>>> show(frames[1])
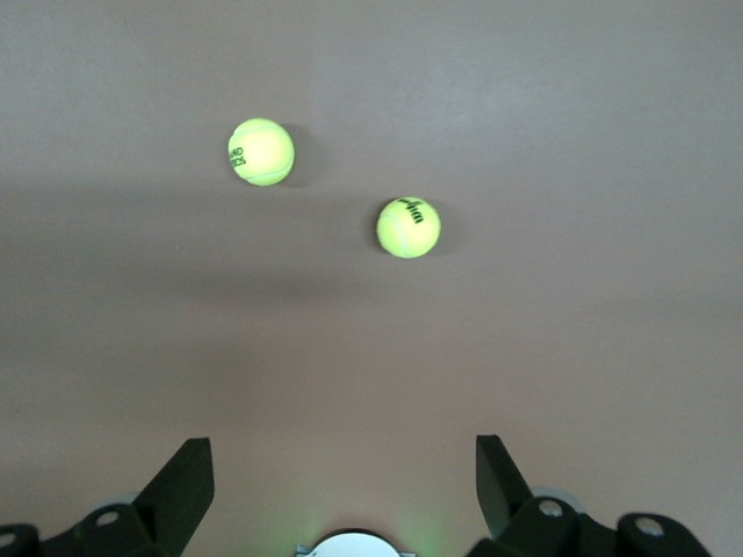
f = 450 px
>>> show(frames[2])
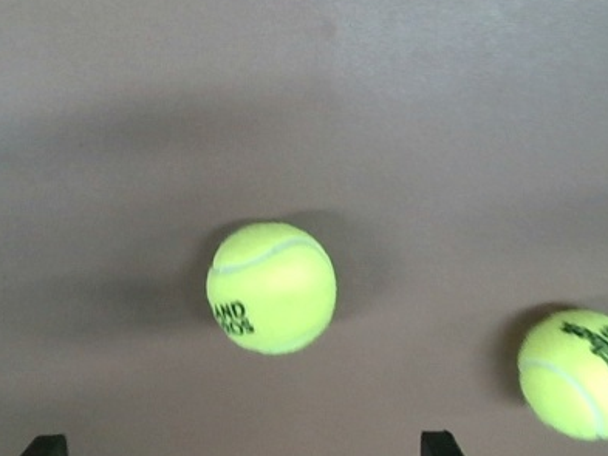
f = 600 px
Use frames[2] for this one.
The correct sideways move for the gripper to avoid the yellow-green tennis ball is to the left.
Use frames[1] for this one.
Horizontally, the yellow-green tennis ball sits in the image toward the left.
